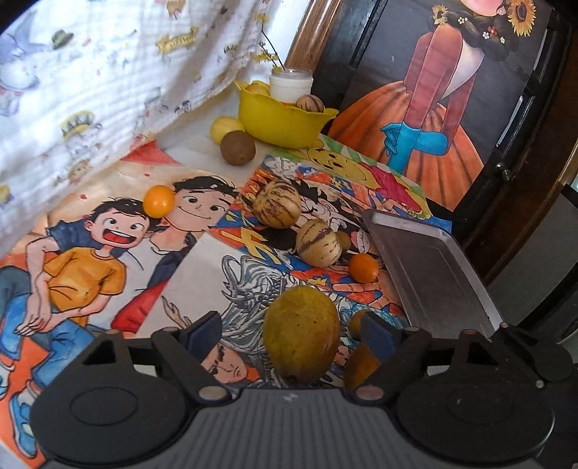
Which one's nearer, the metal tray at (439, 267) or the brownish-yellow fruit at (302, 339)? Return JSON.
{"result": "brownish-yellow fruit"}
Of the point at (108, 136) and the point at (265, 77), which has the smaller depth? Return JSON.
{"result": "point at (108, 136)"}
Compute the depth of the point at (473, 318) in camera coordinates. Use cm. Return JSON.
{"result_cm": 30}
distance camera the point at (433, 121)
Use cm. Return JSON.
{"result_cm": 75}
Measure the point at (265, 77) to the metal tray at (439, 267), straight line. Use cm. Return JSON.
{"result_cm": 50}
camera to the point at (428, 314) distance pls
Use cm. Return JSON.
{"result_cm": 28}
Estimate depth: the point at (444, 242). Use cm. Return JSON.
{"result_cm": 43}
